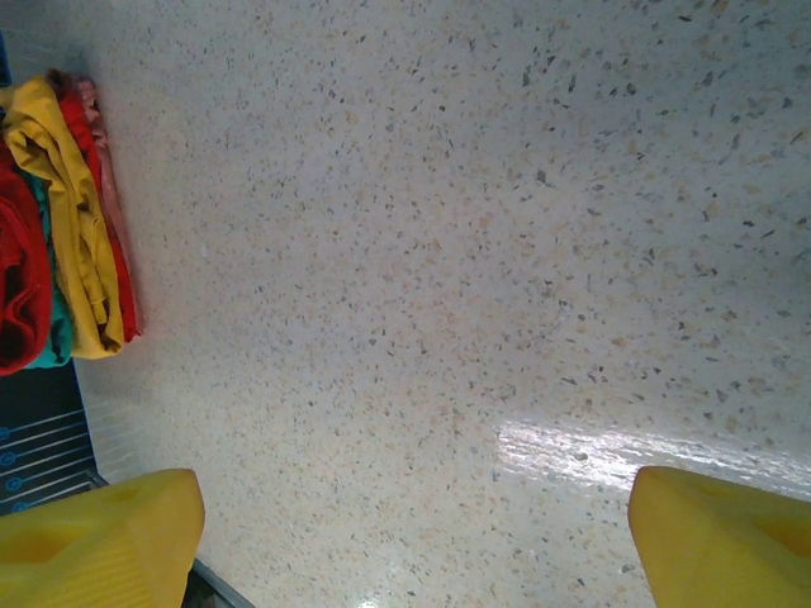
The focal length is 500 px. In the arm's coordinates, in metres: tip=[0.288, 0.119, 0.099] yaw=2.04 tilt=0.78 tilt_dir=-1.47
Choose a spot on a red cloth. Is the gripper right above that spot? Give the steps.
Red cloth: pixel (27, 297)
Where the gripper would land: (605, 374)
Gap right in the image: about -0.412 m
Gap up in the image: about -0.011 m (measured in the arm's xy plane; from this camera angle, the point appears above the landing spot)
Image right, in the arm's axes = (cos(yaw), sin(yaw)) = (cos(2.04), sin(2.04)) = (-0.452, 0.892)
Image up, in the arm's axes = (-sin(yaw), cos(yaw)) = (-0.892, -0.452)
Move = gap right * image right + gap up * image up = -0.412 * (-0.452, 0.892) + (-0.011) * (-0.892, -0.452) = (0.196, -0.363) m
New position = tip + move = (0.288, 0.119) + (0.196, -0.363) = (0.484, -0.244) m
Length of the move = sqrt(0.196^2 + (-0.363)^2) = 0.413 m
Lined up (within 0.02 m)? 0.413 >= 0.02, so no
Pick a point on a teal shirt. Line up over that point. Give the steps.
Teal shirt: pixel (55, 355)
Where the gripper would land: (605, 374)
Gap right in the image: about -0.417 m
Gap up in the image: about -0.062 m (measured in the arm's xy plane; from this camera angle, the point appears above the landing spot)
Image right, in the arm's axes = (cos(yaw), sin(yaw)) = (cos(2.04), sin(2.04)) = (-0.452, 0.892)
Image up, in the arm's axes = (-sin(yaw), cos(yaw)) = (-0.892, -0.452)
Move = gap right * image right + gap up * image up = -0.417 * (-0.452, 0.892) + (-0.062) * (-0.892, -0.452) = (0.244, -0.344) m
New position = tip + move = (0.288, 0.119) + (0.244, -0.344) = (0.532, -0.225) m
Length of the move = sqrt(0.244^2 + (-0.344)^2) = 0.422 m
Already lined up (within 0.02 m)? 0.422 >= 0.02, so no
